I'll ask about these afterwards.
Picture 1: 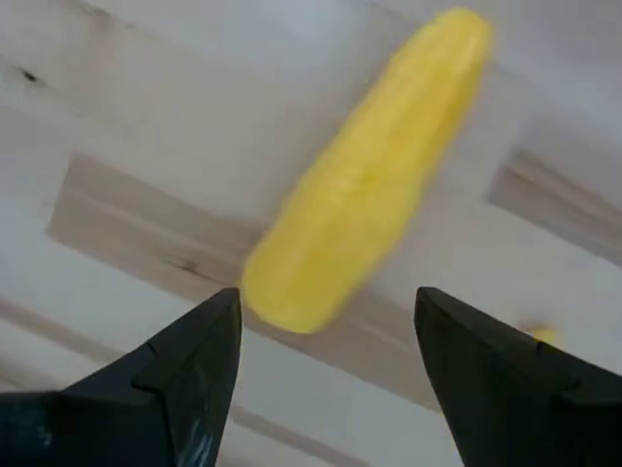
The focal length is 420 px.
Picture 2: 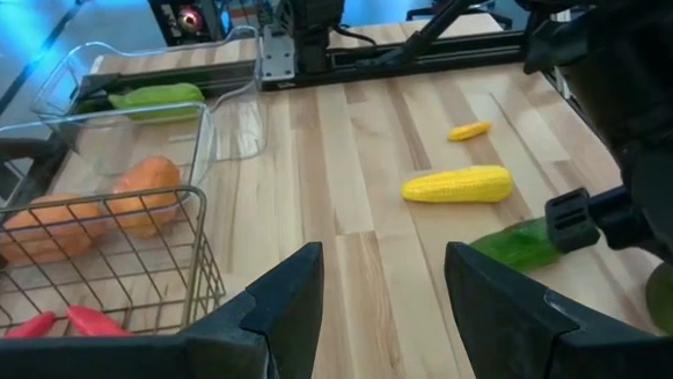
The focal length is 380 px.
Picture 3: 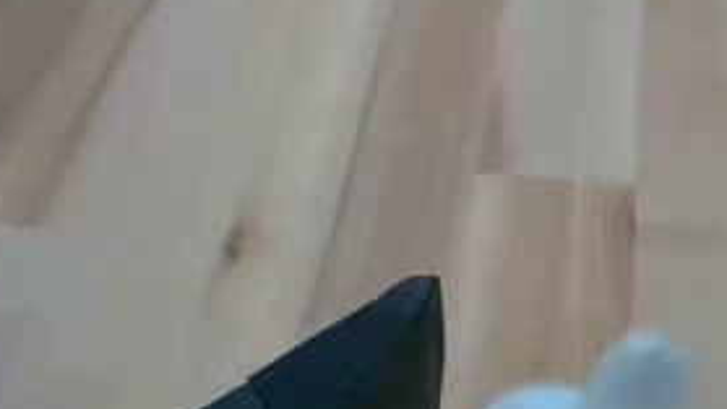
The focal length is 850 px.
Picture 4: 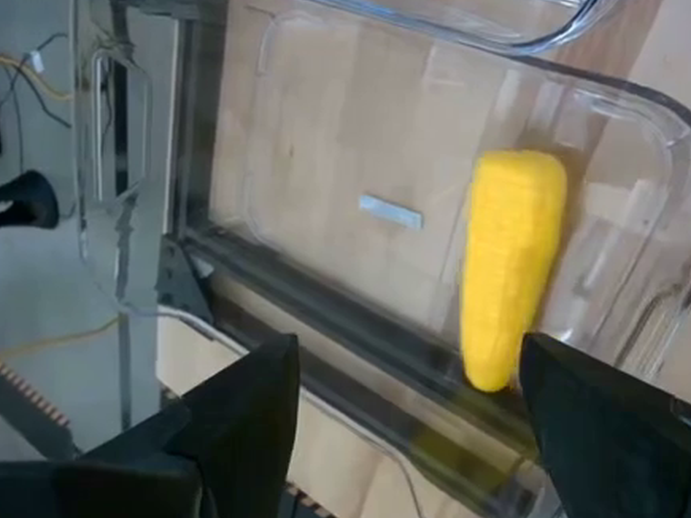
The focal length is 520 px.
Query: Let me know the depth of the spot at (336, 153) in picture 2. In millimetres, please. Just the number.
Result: 501
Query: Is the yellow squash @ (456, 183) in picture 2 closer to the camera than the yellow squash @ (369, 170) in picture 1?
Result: Nope.
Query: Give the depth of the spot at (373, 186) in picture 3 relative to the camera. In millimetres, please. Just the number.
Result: 234
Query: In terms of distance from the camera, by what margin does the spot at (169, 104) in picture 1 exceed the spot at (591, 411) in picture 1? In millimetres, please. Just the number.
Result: 105
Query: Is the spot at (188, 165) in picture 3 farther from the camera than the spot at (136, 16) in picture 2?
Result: Nope.
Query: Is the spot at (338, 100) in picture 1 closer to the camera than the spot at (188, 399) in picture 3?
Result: Yep.
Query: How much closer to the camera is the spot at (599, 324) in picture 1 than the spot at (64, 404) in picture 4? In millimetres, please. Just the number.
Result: 2379
